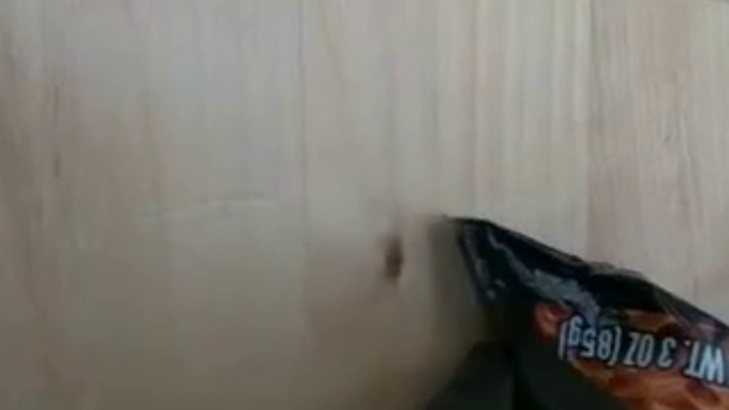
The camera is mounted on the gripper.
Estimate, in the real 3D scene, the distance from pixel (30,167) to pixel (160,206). about 1.3 centimeters
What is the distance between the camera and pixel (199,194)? about 8.3 centimeters
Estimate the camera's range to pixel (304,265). about 8.8 centimeters
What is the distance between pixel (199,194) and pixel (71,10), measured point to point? about 2.2 centimeters
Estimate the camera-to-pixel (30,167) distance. about 7.6 centimeters
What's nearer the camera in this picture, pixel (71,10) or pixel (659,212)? pixel (71,10)
